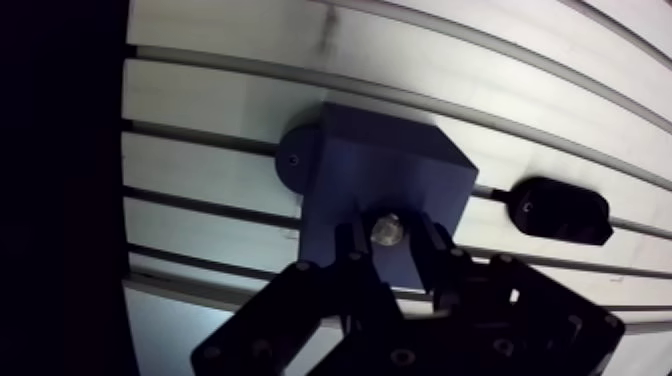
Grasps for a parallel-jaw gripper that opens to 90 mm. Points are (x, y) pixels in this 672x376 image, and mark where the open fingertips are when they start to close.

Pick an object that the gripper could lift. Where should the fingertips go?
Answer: [[555, 242], [574, 179]]

